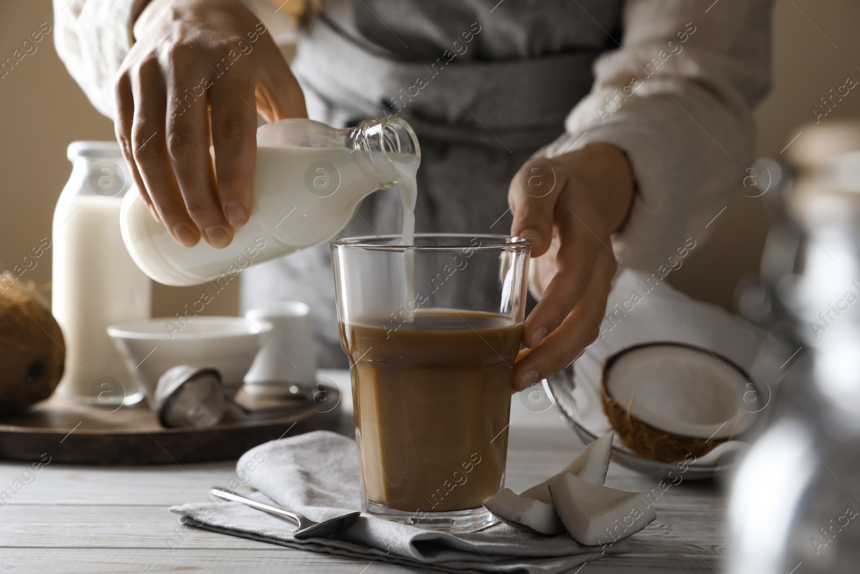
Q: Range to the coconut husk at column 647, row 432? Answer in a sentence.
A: Along the camera's viewing axis, the coconut husk at column 647, row 432 is 59.3 cm out.
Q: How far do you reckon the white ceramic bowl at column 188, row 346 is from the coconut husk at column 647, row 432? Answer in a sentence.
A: The distance from the white ceramic bowl at column 188, row 346 to the coconut husk at column 647, row 432 is 29.5 cm.
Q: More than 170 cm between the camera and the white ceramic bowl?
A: no
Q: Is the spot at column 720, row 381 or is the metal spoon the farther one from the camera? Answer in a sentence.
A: Seen from the camera, of the spot at column 720, row 381 and the metal spoon the further one is the spot at column 720, row 381.
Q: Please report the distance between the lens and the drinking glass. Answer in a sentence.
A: From where the picture was taken, the drinking glass is about 52.8 cm away.
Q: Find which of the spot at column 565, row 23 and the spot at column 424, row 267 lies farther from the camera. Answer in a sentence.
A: For the spot at column 565, row 23 versus the spot at column 424, row 267, the deeper object is the spot at column 565, row 23.
